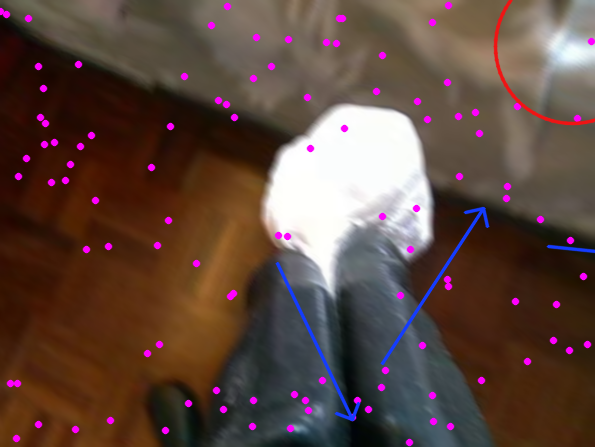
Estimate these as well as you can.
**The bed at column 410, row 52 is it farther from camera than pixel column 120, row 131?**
No

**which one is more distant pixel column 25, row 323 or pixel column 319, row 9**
Pixel column 25, row 323

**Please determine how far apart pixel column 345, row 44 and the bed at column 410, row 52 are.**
~0.041 meters

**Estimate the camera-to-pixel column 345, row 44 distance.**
~0.284 meters

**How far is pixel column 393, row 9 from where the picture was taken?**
~0.254 meters

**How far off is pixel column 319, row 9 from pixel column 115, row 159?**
~0.604 meters

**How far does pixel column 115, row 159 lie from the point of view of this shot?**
~0.784 meters

